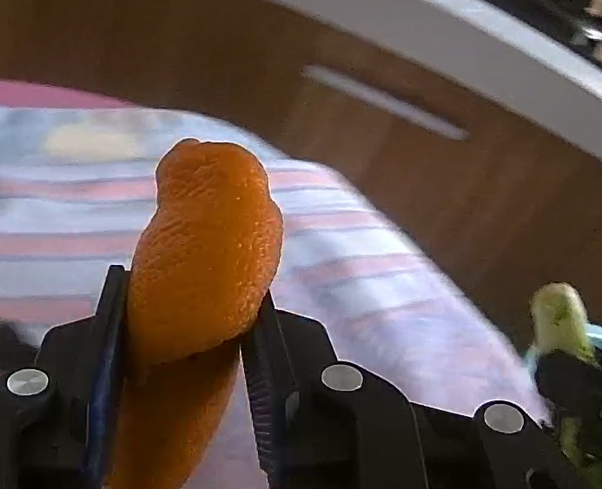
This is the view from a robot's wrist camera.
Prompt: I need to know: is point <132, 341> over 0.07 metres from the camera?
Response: Yes

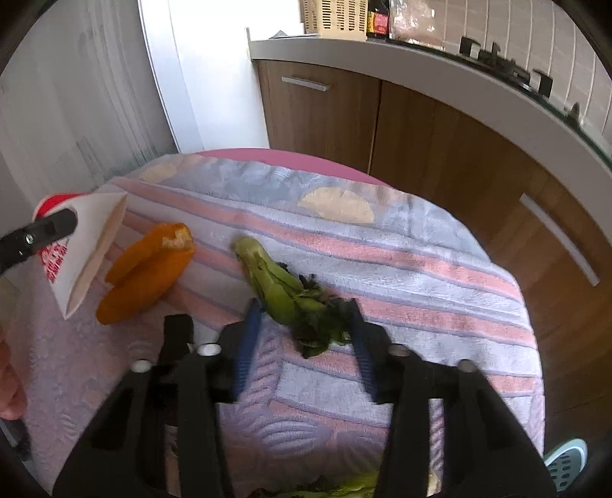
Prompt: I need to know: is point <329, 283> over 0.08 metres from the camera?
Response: Yes

